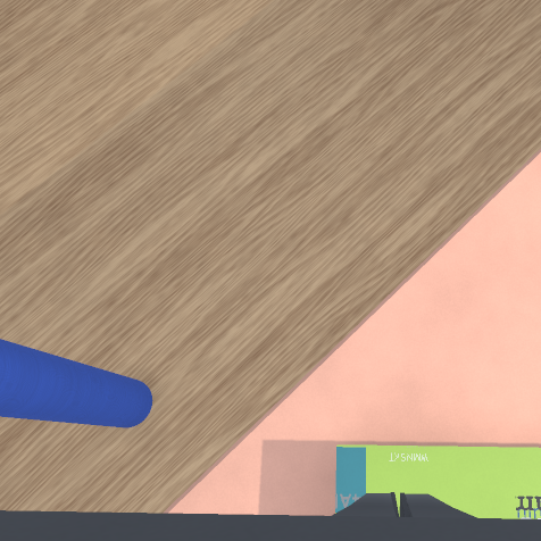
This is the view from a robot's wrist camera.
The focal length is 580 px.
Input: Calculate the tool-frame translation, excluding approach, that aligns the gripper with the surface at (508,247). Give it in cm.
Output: right 7.0; up 6.1
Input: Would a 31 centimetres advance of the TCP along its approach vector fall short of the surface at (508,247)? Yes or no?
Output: no
